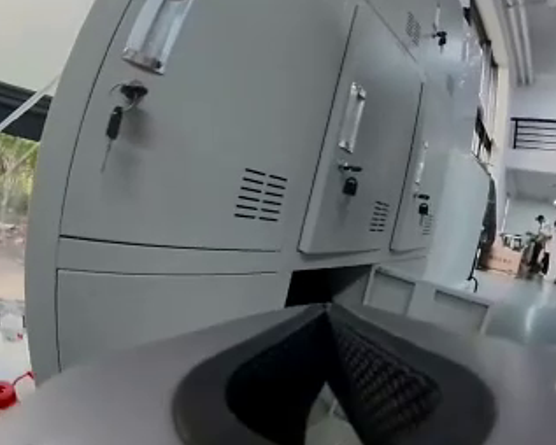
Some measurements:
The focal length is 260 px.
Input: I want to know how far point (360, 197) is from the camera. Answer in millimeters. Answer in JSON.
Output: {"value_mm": 449}
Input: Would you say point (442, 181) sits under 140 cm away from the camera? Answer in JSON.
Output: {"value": true}
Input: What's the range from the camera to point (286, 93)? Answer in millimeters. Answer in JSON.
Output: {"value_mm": 313}
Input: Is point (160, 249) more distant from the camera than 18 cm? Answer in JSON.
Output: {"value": true}
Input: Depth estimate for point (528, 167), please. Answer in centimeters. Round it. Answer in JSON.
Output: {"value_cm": 451}
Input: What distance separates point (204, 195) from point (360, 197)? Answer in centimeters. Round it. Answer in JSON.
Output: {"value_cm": 28}
